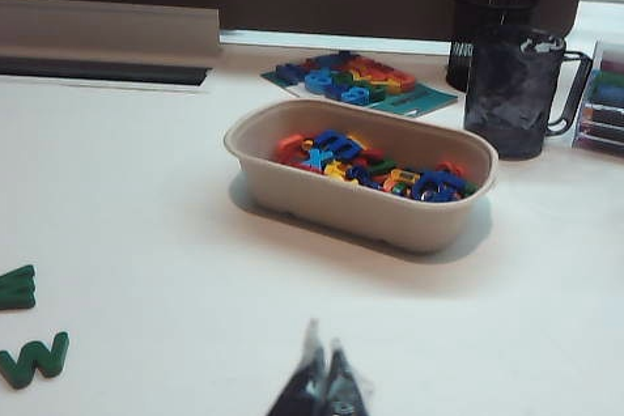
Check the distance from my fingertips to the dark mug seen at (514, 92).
Approximately 41.4 cm.

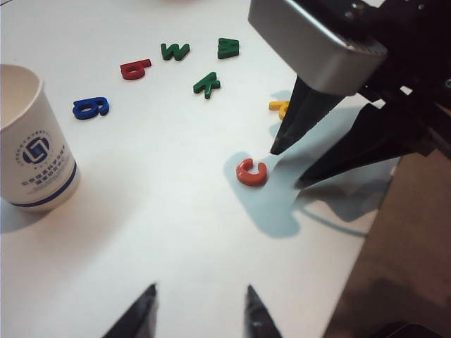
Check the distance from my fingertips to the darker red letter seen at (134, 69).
Approximately 29.7 cm.

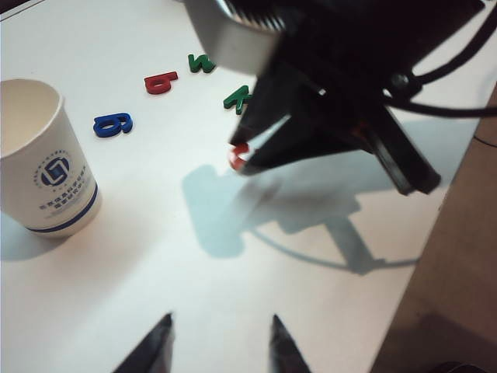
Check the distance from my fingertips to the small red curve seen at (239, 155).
Approximately 16.0 cm.

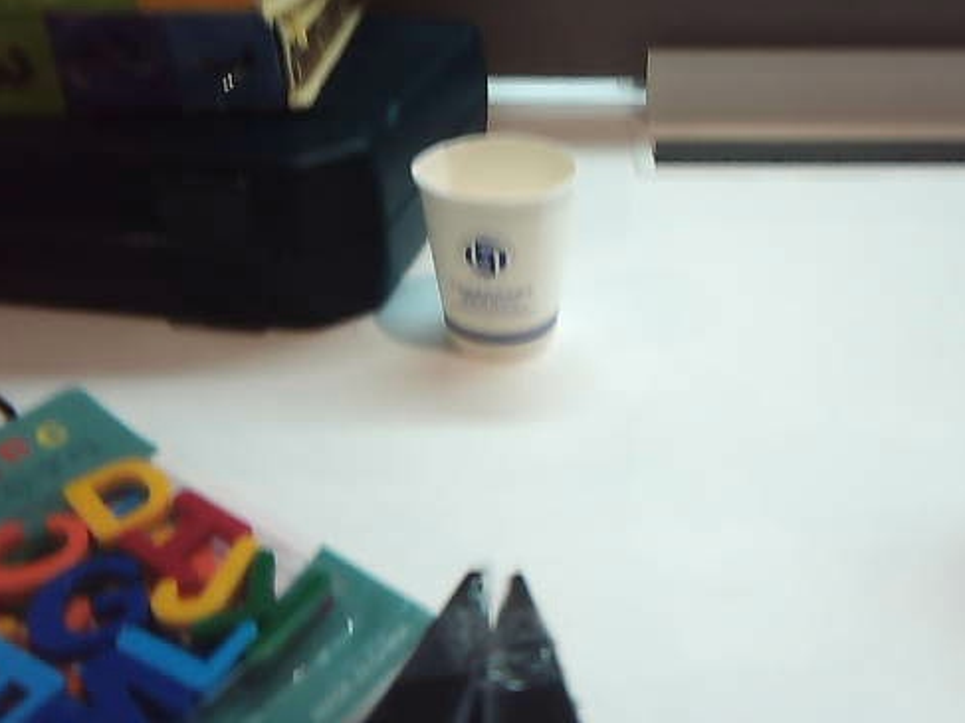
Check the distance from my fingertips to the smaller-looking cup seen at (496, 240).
Approximately 28.5 cm.

